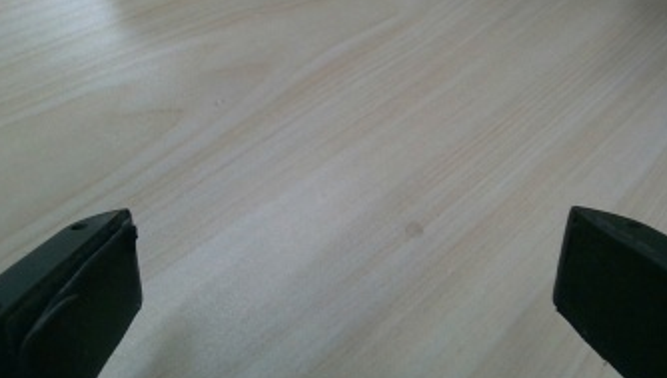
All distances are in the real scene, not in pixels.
| line length pixel [106, 341] to pixel [612, 21] | 26 centimetres |
| real distance pixel [162, 183] to pixel [438, 317] | 10 centimetres |
| pixel [162, 183] camera distance | 14 centimetres |
| pixel [532, 69] / pixel [608, 43] distance | 5 centimetres |
| pixel [438, 317] camera range | 14 centimetres |
| pixel [532, 69] z-depth | 20 centimetres |
| farther target (pixel [646, 27], pixel [106, 341]) | Pixel [646, 27] |
| lens-to-pixel [612, 21] distance | 23 centimetres |
